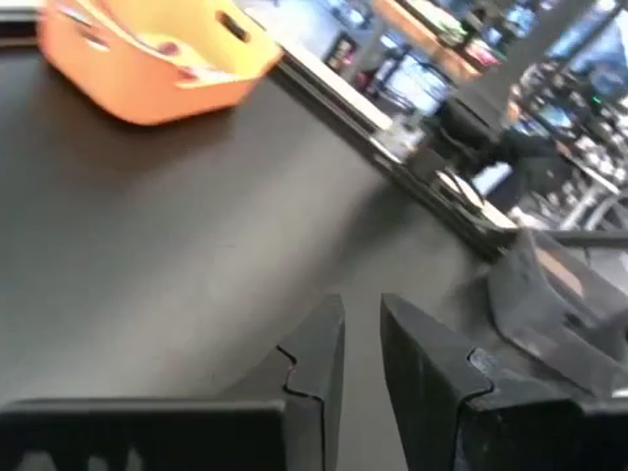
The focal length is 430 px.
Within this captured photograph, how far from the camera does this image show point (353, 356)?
0.339 m

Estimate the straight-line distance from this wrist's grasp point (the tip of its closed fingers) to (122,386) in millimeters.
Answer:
183

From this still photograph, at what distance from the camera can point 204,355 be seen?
0.272 meters

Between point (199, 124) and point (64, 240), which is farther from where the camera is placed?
point (199, 124)

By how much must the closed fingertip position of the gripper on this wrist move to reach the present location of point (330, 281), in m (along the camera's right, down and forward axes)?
(0.002, 0.022, 0.274)

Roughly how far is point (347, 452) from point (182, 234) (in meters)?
0.196

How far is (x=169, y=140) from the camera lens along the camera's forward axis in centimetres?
39.5

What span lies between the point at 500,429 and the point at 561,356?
0.510m

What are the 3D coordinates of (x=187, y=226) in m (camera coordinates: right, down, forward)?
(-0.099, -0.007, 0.336)

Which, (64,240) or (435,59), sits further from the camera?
(435,59)

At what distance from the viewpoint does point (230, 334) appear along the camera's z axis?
292 millimetres

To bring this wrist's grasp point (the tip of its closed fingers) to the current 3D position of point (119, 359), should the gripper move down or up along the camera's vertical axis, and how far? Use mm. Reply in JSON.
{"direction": "down", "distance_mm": 51}

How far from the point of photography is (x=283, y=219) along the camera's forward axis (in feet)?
1.334

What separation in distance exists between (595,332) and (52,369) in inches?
25.05

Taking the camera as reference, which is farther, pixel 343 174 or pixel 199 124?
pixel 343 174

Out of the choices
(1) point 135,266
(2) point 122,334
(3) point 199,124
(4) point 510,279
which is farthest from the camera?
(4) point 510,279

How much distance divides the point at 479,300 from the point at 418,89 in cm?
288.0

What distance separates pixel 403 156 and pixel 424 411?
1.892 ft

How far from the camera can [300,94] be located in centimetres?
61.7

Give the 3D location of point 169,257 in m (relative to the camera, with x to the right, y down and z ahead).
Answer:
(-0.104, 0.016, 0.308)

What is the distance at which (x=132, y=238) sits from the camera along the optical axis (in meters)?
0.302

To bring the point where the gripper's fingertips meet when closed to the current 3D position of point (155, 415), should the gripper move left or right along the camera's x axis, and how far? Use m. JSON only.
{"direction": "left", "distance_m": 0.026}

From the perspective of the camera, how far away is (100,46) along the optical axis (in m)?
0.330

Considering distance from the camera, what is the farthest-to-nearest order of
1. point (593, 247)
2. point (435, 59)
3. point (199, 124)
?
point (435, 59) > point (593, 247) > point (199, 124)

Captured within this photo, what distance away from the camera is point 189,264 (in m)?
0.313

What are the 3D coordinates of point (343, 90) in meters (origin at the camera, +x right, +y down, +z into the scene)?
(0.049, -0.240, 0.703)

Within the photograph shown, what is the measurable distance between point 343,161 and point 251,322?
303 mm
